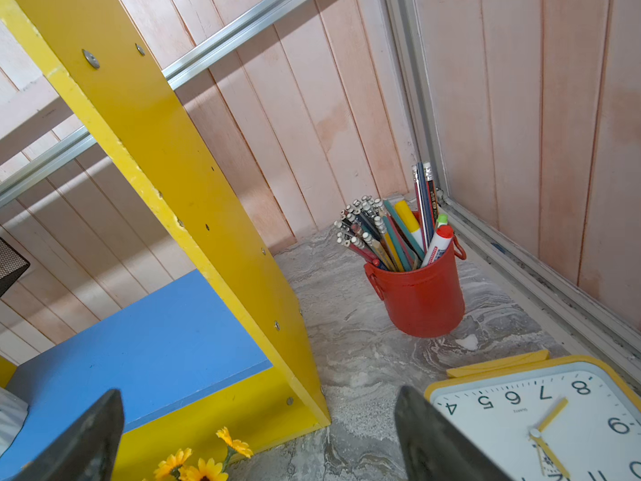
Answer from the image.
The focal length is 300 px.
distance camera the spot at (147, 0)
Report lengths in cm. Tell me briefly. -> The spot at (147, 0) appears at a camera distance of 39.6 centimetres.
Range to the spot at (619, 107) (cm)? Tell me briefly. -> The camera sees the spot at (619, 107) at a depth of 30.9 centimetres.
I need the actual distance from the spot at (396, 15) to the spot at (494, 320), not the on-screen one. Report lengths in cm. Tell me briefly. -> The distance separating the spot at (396, 15) and the spot at (494, 320) is roughly 41.3 centimetres.
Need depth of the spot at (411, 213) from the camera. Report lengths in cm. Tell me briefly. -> In camera coordinates, the spot at (411, 213) has a depth of 39.6 centimetres.
